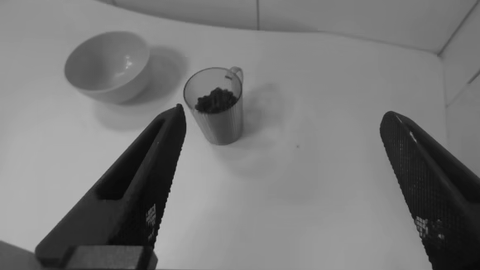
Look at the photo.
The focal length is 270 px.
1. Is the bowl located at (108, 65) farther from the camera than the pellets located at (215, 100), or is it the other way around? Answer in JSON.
{"answer": "bowl"}
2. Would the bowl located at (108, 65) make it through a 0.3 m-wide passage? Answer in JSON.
{"answer": true}
